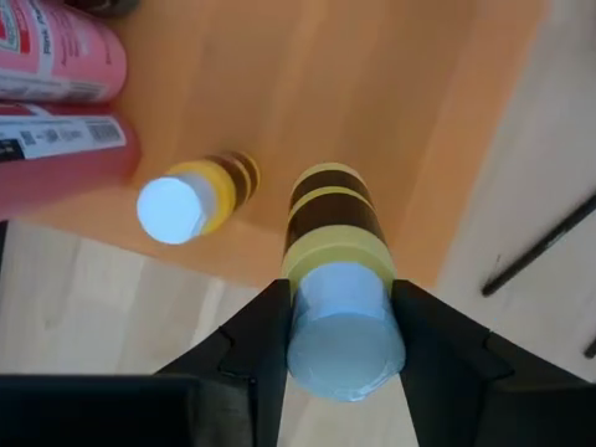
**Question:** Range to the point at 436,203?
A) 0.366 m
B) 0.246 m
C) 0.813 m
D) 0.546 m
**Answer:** B

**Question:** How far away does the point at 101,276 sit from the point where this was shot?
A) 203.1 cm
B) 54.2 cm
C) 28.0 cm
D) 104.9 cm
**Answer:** C

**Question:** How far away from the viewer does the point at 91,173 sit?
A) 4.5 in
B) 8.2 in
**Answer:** B

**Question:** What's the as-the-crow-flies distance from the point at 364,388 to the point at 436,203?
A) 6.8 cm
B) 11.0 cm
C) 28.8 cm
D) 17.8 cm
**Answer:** D

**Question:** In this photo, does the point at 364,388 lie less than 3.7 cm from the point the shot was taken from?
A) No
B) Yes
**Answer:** A

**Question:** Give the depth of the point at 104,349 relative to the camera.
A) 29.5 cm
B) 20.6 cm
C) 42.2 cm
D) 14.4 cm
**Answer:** A

